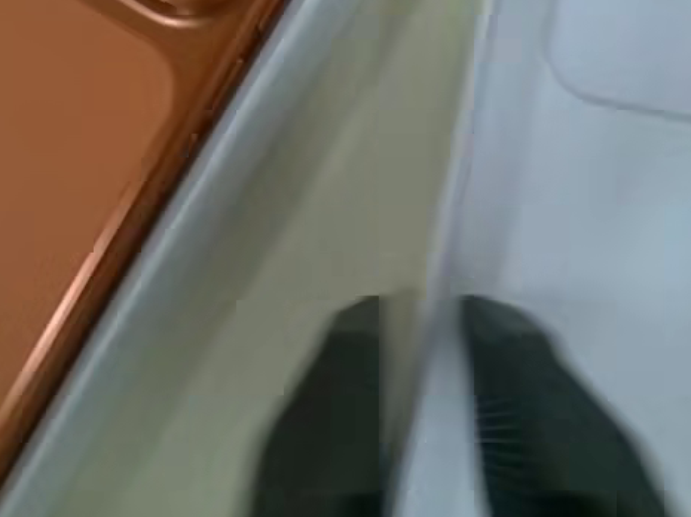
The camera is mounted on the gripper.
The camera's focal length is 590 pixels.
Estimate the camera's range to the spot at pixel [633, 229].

approximately 105 millimetres

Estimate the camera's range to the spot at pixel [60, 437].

approximately 94 millimetres

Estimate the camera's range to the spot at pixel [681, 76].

approximately 108 millimetres

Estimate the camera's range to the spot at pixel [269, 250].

approximately 108 millimetres

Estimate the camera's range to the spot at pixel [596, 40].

approximately 108 millimetres

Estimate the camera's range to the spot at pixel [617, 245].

approximately 105 millimetres

